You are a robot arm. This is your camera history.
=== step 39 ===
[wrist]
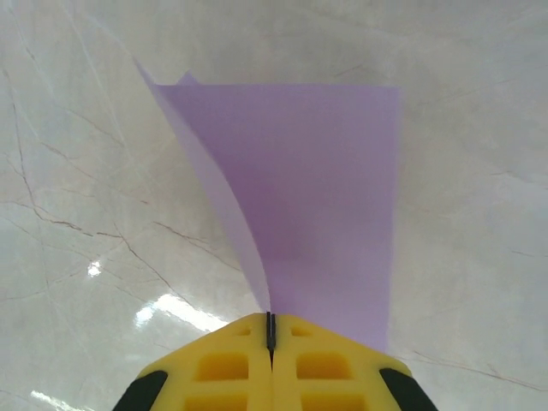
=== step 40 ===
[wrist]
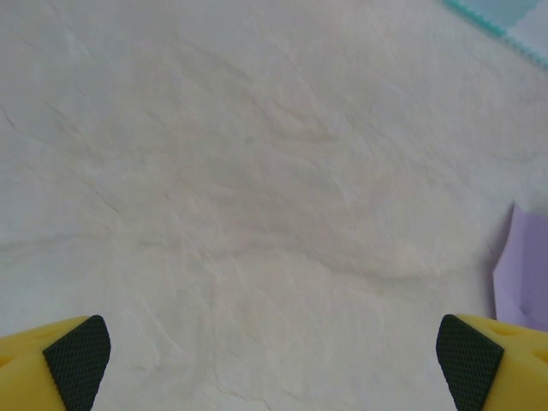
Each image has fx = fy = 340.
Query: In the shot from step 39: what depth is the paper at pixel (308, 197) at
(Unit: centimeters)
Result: 13.1 cm
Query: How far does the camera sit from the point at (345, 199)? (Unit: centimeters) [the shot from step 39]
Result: 13.2 cm
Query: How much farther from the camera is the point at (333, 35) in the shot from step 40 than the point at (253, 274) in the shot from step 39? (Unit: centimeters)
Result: 22.0 cm
